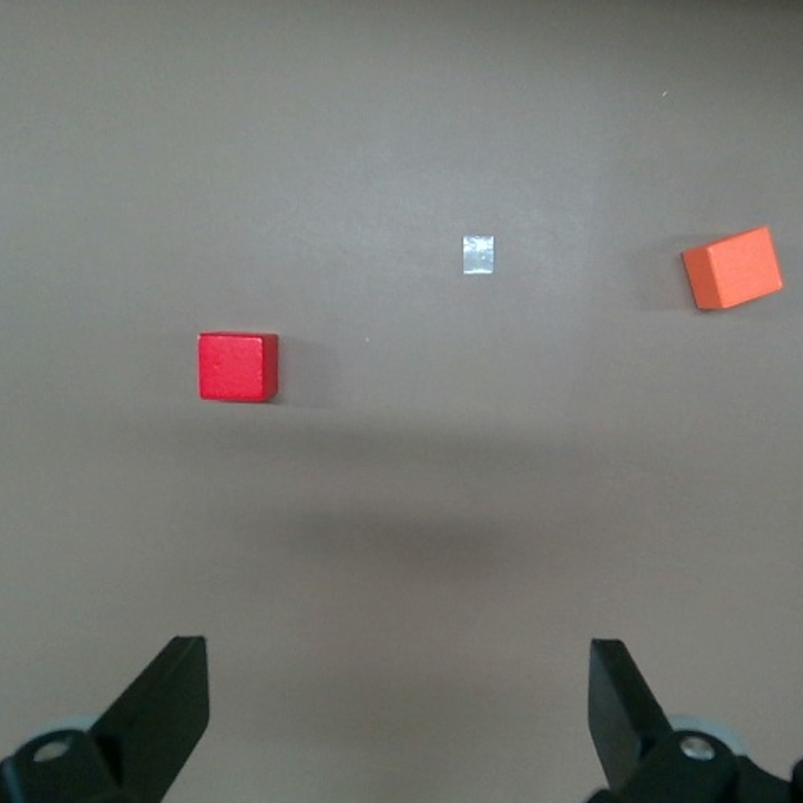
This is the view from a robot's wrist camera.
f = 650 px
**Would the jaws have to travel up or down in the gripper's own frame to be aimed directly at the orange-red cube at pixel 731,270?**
up

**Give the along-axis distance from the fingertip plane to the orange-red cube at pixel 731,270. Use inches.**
about 13.3 in

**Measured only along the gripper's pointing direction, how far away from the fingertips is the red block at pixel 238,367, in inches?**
about 13.1 in

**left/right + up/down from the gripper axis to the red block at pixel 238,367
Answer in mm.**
left: 144 mm, up: 65 mm

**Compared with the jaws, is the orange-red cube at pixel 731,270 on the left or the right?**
right

